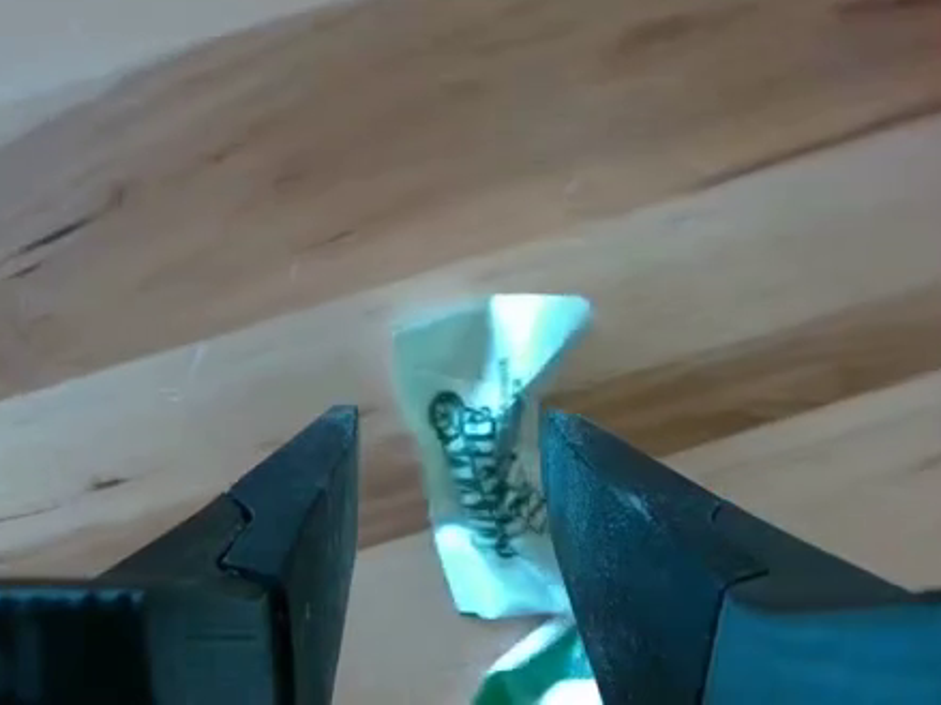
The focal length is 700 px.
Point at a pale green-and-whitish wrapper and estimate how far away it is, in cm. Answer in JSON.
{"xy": [474, 358], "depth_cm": 11.5}
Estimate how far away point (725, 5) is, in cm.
11.0
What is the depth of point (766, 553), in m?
0.064
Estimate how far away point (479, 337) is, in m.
0.114
